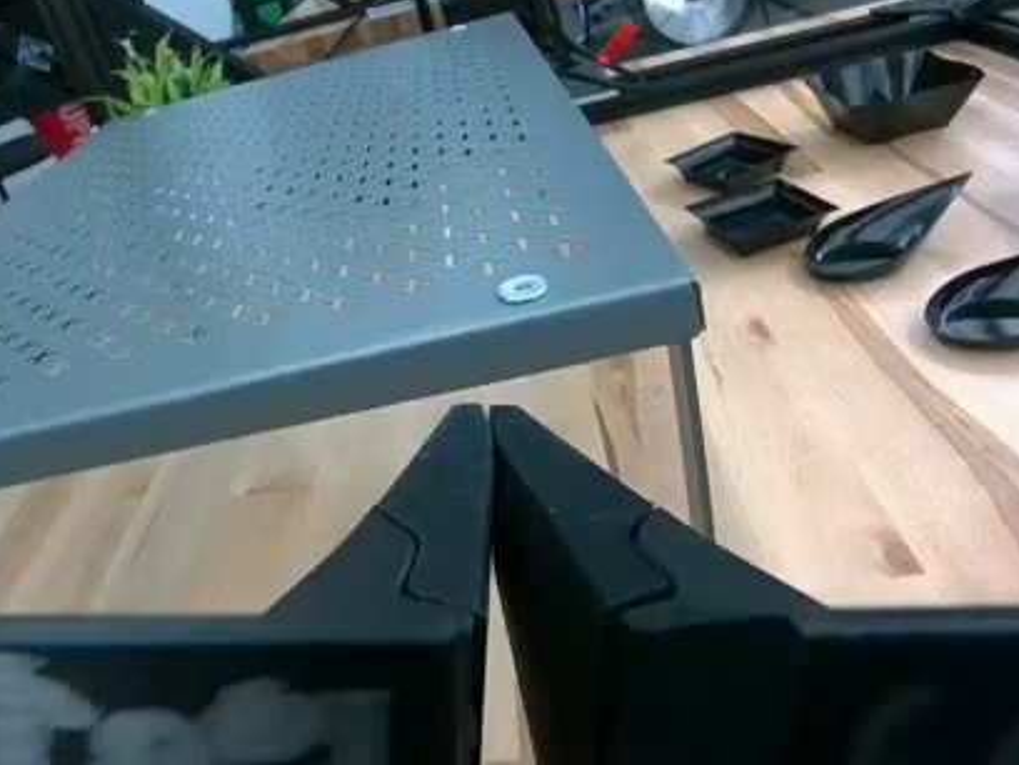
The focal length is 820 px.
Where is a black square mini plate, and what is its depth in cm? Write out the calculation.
Position in the image: (770, 213)
Edges: (710, 232), (820, 199)
Size in the image = √((820 - 710)² + (232 - 199)²) = 115 px
True size ≈ 6.6 cm
Depth = focal length · true size / size in the image = 820 · 6.6 / 115 = 47.1 cm
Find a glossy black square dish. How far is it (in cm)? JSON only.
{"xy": [897, 93], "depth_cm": 54.0}
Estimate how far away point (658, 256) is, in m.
0.148
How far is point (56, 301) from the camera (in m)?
0.205
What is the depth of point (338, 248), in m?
0.191
